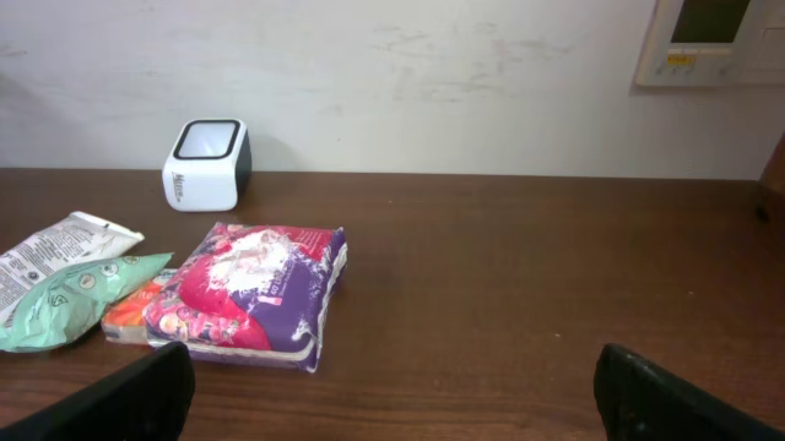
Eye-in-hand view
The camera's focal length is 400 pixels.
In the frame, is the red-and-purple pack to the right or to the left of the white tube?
Right
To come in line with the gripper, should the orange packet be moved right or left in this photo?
Right
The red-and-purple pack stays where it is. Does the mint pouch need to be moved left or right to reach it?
Right
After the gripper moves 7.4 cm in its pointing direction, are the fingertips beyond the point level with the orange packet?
Nope
